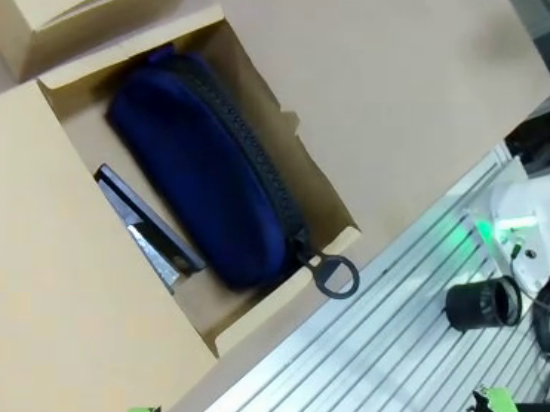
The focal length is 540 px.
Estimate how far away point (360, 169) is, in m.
0.607
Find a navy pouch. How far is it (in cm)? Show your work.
Pixel: (178, 120)
Endpoints: (138, 68), (288, 273)
Size in pixels = sqrt((288 - 138)^2 + (273 - 68)^2) = 254 px
Actual size: about 21.3 cm
Depth = focal length * actual size / size in pixels = 540 * 21.3 / 254 = 45.3 cm
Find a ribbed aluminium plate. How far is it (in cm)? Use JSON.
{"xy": [353, 400], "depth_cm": 73.5}
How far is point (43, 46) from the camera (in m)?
0.373
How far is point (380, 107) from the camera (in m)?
0.642
